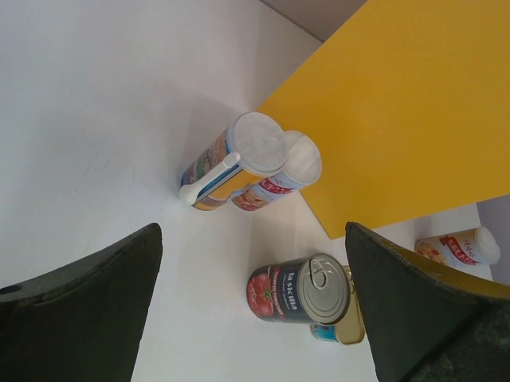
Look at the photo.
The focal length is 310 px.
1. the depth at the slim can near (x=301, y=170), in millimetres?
Around 346 millimetres.
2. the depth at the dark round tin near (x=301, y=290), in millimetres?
Around 315 millimetres.
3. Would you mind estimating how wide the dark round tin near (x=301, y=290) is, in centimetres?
It measures about 6.8 centimetres.
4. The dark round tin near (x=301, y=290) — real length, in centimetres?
12.4 centimetres end to end.
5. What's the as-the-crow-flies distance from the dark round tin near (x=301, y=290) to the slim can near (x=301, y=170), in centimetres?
I get 12.8 centimetres.
